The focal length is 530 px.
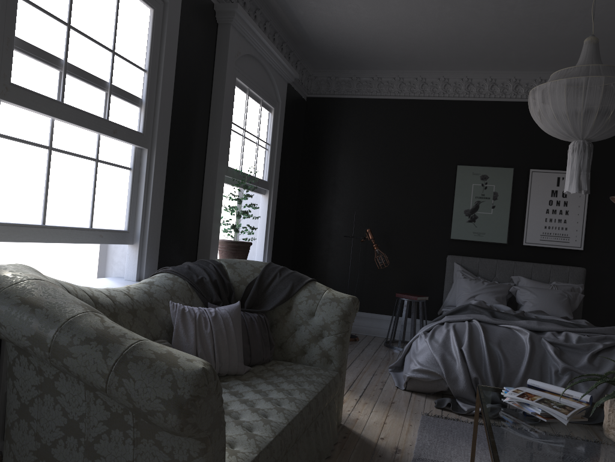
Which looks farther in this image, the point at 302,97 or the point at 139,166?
the point at 302,97

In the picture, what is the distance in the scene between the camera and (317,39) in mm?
6858

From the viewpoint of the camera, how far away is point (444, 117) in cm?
771

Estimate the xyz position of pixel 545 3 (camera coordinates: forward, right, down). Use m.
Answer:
(5.33, 2.38, -2.38)

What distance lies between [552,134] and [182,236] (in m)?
3.17

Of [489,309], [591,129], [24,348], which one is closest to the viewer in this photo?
[24,348]

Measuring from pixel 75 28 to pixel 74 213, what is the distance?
1.11 meters

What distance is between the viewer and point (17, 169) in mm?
2904

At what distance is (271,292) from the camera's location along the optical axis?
3993 mm

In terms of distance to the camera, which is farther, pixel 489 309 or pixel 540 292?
pixel 540 292

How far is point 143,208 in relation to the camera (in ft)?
13.1

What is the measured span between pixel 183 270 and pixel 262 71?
3224 mm

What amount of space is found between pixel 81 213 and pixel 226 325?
3.90 feet

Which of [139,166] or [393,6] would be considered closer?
[139,166]

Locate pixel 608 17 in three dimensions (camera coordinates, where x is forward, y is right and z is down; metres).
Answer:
(5.51, 3.11, -2.32)

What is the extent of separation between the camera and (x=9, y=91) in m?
2.71

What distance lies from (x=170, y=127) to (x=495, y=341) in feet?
11.4

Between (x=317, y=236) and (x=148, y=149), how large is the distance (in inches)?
175

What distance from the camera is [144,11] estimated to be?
150 inches

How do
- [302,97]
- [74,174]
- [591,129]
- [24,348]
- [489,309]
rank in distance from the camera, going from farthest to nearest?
[302,97] > [489,309] > [591,129] > [74,174] > [24,348]

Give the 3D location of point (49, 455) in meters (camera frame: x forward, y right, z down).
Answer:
(1.89, -0.91, 0.76)

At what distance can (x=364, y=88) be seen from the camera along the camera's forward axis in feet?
26.1

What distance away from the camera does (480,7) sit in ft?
18.2
